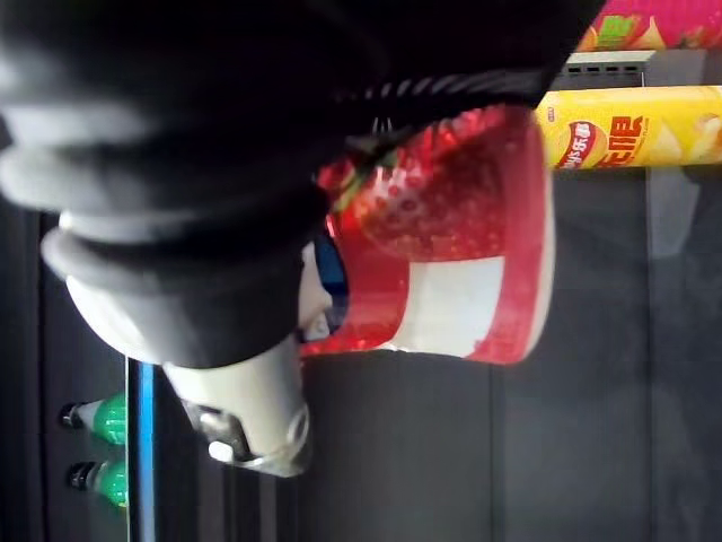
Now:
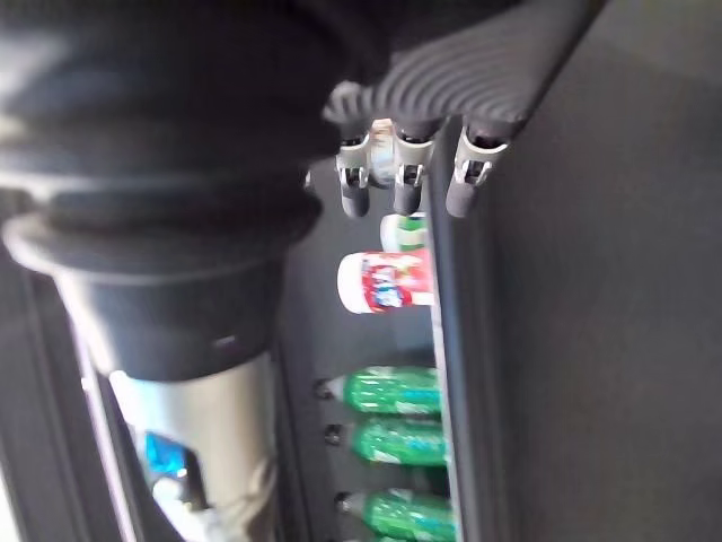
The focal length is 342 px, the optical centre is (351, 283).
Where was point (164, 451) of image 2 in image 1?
moved
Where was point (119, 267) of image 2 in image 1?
moved
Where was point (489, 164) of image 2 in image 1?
moved
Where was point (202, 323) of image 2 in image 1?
on the gripper
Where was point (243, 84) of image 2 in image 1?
on the gripper
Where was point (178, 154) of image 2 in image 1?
on the gripper
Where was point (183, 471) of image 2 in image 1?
moved
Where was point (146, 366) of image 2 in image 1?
moved
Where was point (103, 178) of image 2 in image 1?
moved
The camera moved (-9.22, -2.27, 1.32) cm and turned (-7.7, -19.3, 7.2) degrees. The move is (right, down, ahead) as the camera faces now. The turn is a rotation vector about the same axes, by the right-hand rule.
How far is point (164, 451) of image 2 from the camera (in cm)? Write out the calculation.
Match in image 1: it moved, so can't triangulate
Estimated depth: about 7.5 cm
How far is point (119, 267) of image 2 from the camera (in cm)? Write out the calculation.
Match in image 1: it moved, so can't triangulate
Estimated depth: about 5.5 cm
